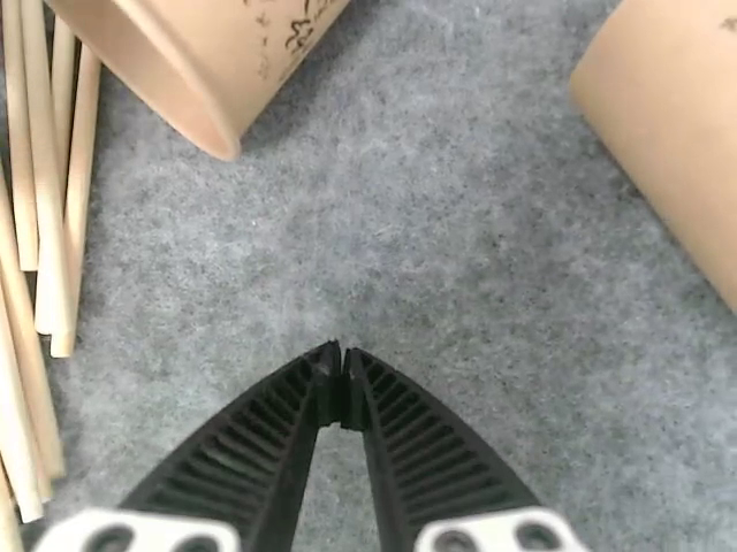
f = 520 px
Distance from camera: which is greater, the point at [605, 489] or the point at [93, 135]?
point at [93, 135]
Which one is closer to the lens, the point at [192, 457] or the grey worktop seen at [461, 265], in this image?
point at [192, 457]
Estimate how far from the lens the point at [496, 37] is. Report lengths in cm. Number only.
15.3
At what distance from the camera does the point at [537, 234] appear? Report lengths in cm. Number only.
14.4
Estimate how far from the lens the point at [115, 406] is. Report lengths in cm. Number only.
14.4
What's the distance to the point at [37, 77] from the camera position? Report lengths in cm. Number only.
15.5
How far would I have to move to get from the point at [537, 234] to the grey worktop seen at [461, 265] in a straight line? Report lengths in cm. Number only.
2.3
